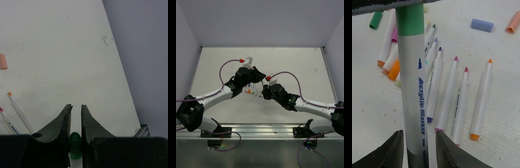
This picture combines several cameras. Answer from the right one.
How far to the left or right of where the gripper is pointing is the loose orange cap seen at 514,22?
Around 13.1 cm right.
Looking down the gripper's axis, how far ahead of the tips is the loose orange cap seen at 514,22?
I'd say 17.6 cm.
